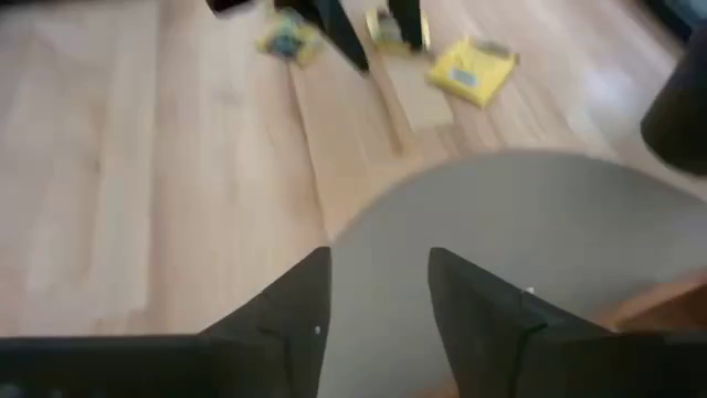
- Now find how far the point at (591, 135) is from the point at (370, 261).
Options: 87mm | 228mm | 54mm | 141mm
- 228mm
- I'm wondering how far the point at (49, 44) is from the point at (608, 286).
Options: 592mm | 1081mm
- 592mm
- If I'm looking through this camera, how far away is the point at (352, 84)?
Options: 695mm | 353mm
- 353mm
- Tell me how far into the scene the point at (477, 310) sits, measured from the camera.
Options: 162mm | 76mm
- 76mm
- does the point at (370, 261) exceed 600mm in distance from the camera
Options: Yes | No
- No
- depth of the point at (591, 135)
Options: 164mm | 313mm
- 313mm
